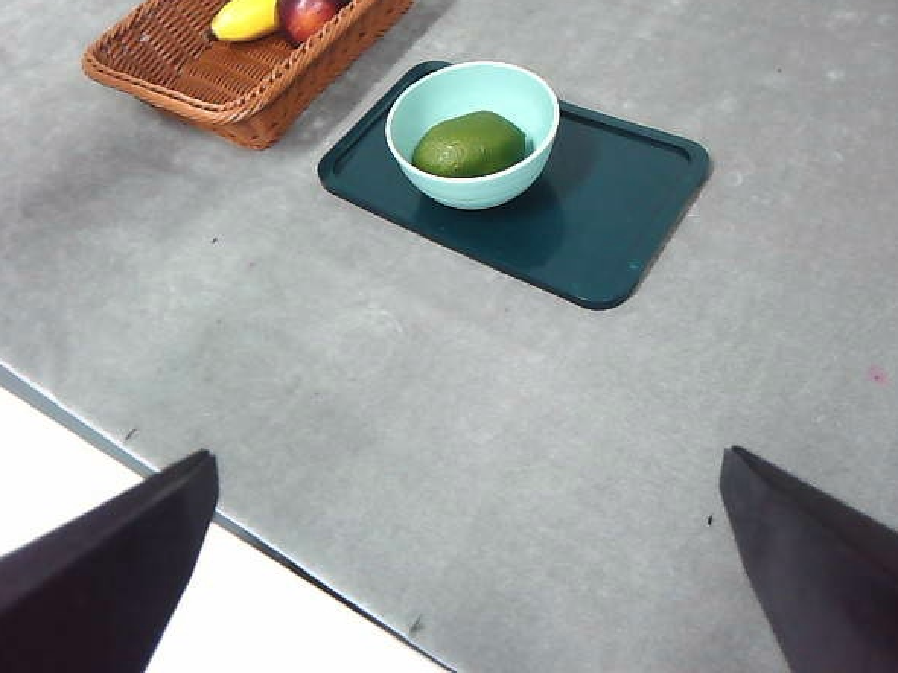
### Taking min over x of the image's centre point and the dark tray at [624, 192], which would be picked, the object or the centre?
the centre

### If the dark tray at [624, 192] gets towed away from the middle of the image, which side goes last, left or right?
left

